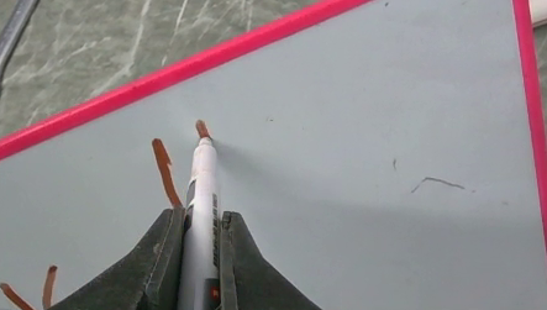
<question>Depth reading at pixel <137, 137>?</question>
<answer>About 7.2 inches.</answer>
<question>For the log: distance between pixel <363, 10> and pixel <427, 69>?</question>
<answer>About 1.4 inches.</answer>
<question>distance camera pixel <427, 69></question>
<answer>About 7.9 inches.</answer>
